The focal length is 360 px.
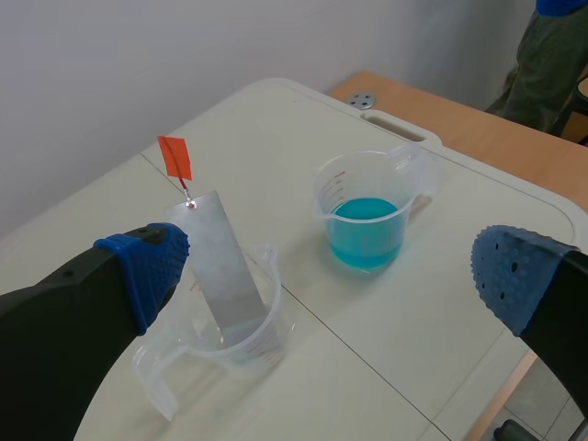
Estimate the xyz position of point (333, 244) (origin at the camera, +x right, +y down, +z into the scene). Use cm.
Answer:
(3.6, 1.6, 36.0)

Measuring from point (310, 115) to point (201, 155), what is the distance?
17.4cm

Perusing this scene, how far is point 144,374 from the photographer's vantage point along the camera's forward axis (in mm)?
270

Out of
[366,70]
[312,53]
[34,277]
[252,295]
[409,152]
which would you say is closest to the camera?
[252,295]

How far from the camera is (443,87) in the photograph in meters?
1.414

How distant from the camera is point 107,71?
23.80 inches

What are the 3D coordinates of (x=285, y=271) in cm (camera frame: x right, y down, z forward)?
(-1.2, 4.5, 37.6)

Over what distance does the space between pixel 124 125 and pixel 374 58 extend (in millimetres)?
727

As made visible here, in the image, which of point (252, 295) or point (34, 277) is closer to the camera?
point (252, 295)

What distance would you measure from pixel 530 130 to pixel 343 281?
657mm

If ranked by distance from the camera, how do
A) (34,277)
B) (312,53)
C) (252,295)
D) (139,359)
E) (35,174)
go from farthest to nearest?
(312,53)
(35,174)
(34,277)
(252,295)
(139,359)

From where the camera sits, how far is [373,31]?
985mm

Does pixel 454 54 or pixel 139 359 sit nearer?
pixel 139 359

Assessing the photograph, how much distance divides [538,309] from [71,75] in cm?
69.7

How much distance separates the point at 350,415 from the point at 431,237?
19.1 centimetres

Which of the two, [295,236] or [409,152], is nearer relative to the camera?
[409,152]

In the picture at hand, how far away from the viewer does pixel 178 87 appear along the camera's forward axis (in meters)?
0.703

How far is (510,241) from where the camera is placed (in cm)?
9.0

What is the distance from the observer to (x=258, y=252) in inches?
11.93

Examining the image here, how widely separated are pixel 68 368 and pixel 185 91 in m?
0.734

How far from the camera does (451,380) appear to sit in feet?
0.928

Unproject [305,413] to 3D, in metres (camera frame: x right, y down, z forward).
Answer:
(0.007, 0.149, 0.287)

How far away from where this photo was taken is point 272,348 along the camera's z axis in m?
0.326
